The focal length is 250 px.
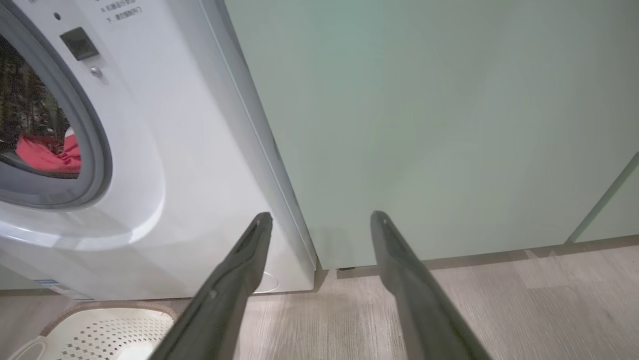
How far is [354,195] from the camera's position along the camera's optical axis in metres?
0.324

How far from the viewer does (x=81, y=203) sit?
0.347m

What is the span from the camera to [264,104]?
235mm

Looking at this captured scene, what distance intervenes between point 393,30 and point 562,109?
0.199 meters

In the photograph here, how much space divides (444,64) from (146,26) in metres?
0.242

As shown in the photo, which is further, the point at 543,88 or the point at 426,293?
the point at 543,88

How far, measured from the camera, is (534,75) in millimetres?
215

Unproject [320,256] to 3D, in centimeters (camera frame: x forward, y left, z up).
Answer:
(43.3, 0.0, -9.8)

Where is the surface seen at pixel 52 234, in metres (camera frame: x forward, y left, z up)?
(0.402, 0.467, -0.057)

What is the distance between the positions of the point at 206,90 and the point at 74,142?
0.313m

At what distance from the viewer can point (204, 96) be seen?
0.215m

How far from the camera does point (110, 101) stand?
23.7cm

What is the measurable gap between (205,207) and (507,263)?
0.580 meters

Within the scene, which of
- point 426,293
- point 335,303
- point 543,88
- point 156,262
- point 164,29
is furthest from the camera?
point 335,303

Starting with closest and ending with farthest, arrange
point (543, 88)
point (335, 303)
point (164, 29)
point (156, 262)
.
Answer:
point (164, 29)
point (543, 88)
point (156, 262)
point (335, 303)

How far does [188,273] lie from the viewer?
17.89 inches

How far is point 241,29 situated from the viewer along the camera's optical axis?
7.52 inches

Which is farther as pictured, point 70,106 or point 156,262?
point 156,262

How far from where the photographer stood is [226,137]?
24.4 centimetres

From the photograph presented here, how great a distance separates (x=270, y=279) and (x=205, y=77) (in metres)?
0.372

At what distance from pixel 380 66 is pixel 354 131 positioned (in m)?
0.065

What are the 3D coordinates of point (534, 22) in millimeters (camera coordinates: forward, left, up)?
(185, -172, 144)

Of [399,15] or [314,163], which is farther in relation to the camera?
[314,163]
